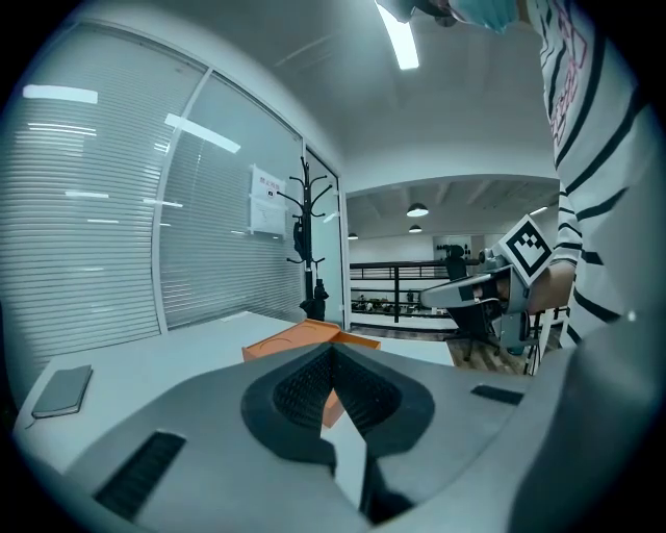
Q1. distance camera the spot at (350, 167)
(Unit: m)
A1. Approximately 2.37 metres.

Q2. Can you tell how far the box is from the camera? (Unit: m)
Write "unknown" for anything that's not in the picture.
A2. Approximately 0.42 metres.

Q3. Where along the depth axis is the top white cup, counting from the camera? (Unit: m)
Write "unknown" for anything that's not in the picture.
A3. unknown

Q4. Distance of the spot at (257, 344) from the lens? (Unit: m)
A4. Approximately 0.36 metres.

